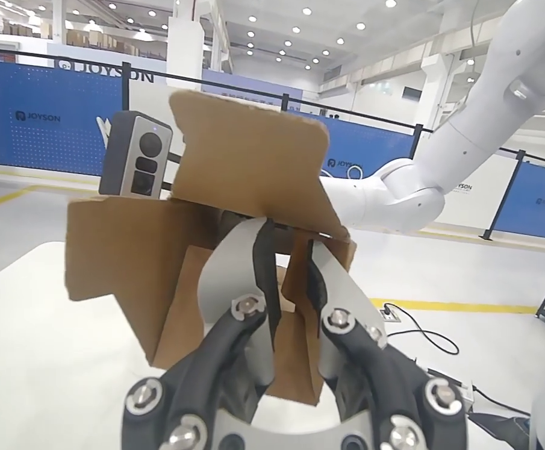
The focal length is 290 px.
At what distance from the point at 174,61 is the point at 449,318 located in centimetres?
465.4

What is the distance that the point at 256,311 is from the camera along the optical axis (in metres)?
0.086

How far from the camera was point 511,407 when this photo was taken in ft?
3.567

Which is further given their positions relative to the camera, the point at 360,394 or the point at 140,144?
the point at 140,144

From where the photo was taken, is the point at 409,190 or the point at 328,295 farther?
the point at 409,190

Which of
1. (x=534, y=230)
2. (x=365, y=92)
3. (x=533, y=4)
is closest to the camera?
(x=533, y=4)

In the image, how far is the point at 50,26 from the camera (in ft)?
15.753

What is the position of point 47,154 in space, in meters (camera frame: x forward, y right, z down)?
(2.867, -2.136, -0.670)

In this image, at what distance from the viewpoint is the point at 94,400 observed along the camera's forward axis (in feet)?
1.056

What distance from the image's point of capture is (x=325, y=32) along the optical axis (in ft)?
20.239

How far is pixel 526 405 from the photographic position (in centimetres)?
111.2

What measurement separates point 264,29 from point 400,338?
6.953 meters

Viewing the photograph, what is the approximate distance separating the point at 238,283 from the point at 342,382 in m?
0.045

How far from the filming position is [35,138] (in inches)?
110.23

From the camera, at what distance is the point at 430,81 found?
5.220m

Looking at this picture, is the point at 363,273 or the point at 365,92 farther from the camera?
the point at 365,92

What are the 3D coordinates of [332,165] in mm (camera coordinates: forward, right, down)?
(3116, 642, -633)

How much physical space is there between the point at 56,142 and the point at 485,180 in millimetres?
4697

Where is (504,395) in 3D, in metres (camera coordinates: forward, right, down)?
(1.153, 1.080, 0.790)

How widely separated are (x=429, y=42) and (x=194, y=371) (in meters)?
6.934

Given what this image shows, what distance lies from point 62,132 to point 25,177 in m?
0.719

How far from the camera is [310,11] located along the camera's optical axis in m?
5.683

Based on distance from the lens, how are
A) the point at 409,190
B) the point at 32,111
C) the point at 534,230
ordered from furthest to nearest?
the point at 534,230 → the point at 32,111 → the point at 409,190
